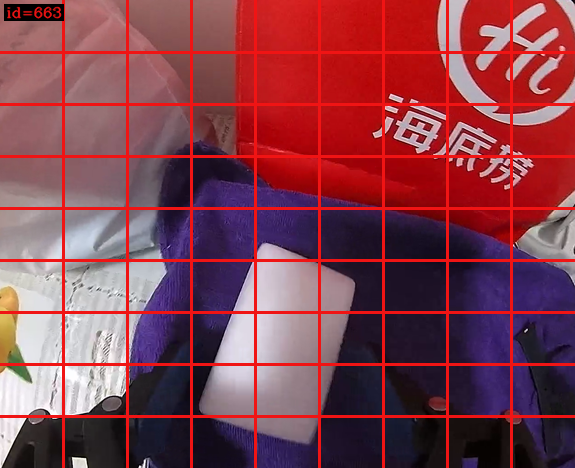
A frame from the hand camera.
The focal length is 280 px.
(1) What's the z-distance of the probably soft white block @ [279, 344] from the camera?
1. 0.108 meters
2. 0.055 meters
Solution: 1
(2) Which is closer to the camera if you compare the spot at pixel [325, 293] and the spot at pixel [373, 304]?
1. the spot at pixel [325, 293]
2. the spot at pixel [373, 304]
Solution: 1
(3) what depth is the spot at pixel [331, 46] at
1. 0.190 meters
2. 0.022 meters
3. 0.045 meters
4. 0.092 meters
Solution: 4
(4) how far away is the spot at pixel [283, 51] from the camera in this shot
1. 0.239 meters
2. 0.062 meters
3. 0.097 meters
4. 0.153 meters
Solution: 3
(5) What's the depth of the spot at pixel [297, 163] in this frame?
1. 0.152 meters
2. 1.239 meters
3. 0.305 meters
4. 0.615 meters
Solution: 1
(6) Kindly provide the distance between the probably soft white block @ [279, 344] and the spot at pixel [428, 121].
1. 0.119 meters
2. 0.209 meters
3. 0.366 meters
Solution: 1
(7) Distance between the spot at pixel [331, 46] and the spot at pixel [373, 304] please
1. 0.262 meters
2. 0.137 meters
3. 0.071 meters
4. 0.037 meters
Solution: 2
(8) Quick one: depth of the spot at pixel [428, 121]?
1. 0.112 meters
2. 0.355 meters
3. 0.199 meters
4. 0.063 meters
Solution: 1
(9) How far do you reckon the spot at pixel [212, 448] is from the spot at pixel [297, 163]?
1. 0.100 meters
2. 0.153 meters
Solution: 2
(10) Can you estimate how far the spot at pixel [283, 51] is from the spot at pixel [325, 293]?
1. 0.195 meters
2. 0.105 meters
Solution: 2
